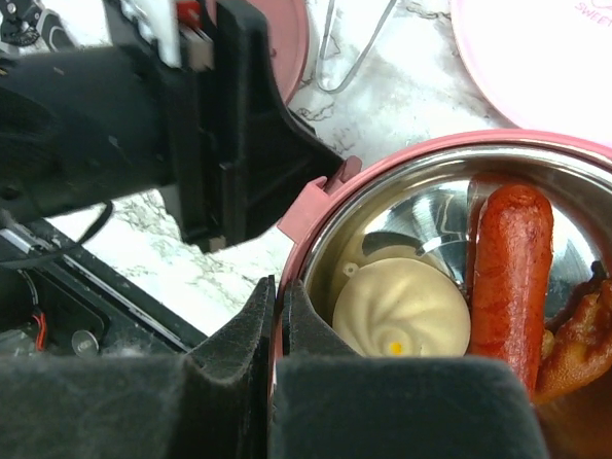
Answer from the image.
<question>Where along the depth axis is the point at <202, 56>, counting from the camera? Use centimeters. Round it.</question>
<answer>12 cm from the camera.</answer>
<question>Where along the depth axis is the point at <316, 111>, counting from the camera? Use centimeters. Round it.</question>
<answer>29 cm from the camera.</answer>
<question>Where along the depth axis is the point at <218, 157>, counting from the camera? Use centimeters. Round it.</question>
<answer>15 cm from the camera.</answer>
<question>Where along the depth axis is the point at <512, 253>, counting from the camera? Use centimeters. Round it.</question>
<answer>16 cm from the camera.</answer>
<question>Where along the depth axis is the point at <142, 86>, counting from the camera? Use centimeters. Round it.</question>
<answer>14 cm from the camera.</answer>
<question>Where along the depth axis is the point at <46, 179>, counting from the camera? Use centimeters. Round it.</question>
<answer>13 cm from the camera.</answer>
